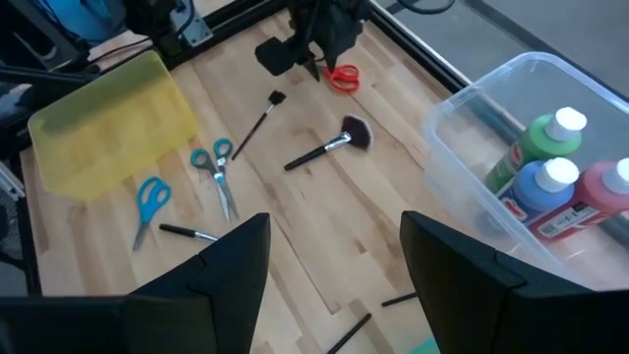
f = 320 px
Looking at this frame, how far are the fingertips from the green bottle at pixel (x=548, y=141) (m)?
Answer:
0.329
In this picture, the pink-red bottle at pixel (x=600, y=201) is left of the gripper or right?
Answer:
right
How far is the blue paint bottle at pixel (x=538, y=191) beyond where the jaws currently end, along the gripper axis (m)?
Answer:
0.188
How far must the jaws travel forward to reach the level of the pink-red bottle at pixel (x=600, y=201) (m)?
Answer:
0.181
Does the end effector need a leftward or rightward shift to align with the blue paint bottle at pixel (x=538, y=191)?
Answer:
right
